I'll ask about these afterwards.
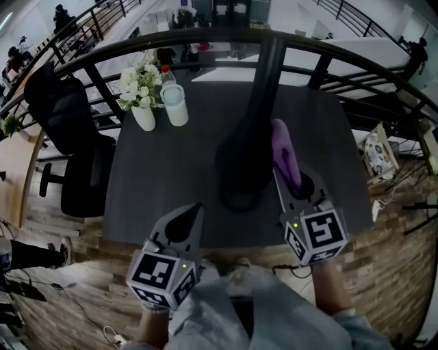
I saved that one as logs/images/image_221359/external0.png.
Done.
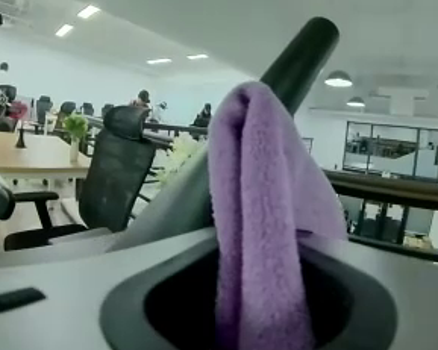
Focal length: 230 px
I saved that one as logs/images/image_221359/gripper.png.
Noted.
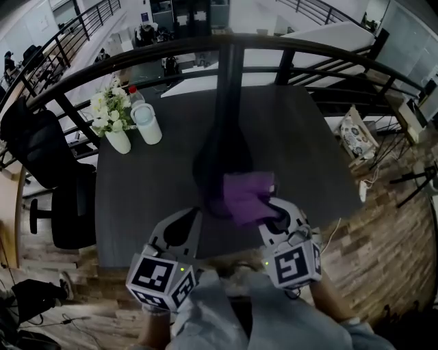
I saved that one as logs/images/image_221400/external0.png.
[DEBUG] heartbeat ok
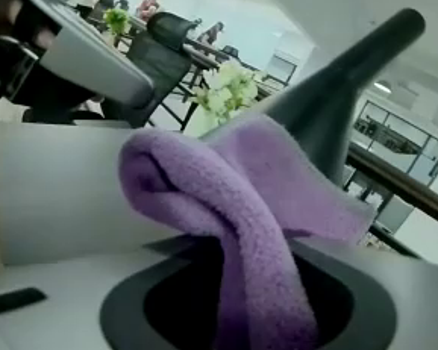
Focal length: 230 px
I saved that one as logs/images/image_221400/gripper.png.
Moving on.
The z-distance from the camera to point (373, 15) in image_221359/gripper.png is 2.544 m.
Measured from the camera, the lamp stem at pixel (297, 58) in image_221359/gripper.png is 0.181 m away.
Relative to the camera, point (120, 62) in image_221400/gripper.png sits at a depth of 0.131 m.
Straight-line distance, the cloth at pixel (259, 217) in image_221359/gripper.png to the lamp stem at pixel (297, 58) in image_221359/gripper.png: 0.163 m.
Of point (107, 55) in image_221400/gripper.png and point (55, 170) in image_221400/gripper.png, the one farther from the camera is point (55, 170) in image_221400/gripper.png.
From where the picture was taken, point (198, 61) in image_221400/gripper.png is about 1.000 m away.
